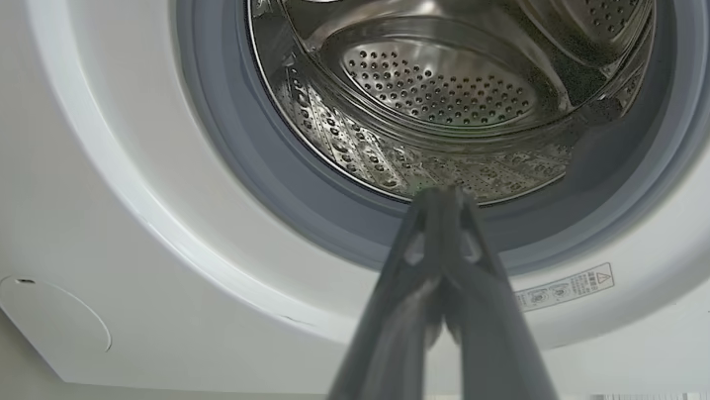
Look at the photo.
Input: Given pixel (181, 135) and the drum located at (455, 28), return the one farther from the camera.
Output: The drum located at (455, 28)
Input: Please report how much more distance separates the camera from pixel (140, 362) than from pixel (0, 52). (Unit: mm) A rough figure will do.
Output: About 187 millimeters
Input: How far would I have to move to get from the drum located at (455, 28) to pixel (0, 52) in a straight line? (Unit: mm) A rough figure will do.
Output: About 487 millimeters
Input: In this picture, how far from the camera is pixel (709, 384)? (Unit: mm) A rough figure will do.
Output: About 380 millimeters
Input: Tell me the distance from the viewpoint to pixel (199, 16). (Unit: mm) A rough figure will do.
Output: About 320 millimeters
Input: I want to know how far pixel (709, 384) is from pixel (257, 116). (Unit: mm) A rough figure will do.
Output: About 440 millimeters
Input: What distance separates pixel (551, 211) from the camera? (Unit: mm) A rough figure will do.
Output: About 372 millimeters
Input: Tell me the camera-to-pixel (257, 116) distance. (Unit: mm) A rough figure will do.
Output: About 386 millimeters
